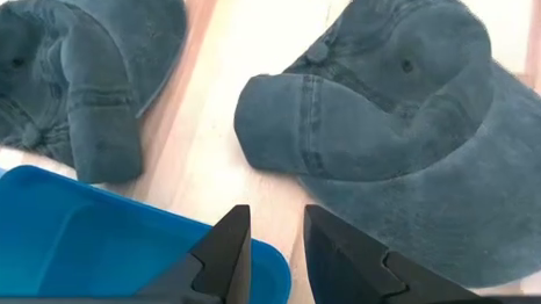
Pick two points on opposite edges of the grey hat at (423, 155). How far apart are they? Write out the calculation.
Real span ≈ 20.9 cm
Edges: (321, 37), (526, 274)
Apparent span = √((526 - 321)² + (274 - 37)²) = 313 px
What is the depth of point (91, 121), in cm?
26.2
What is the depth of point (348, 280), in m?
0.070
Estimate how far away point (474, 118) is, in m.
0.220
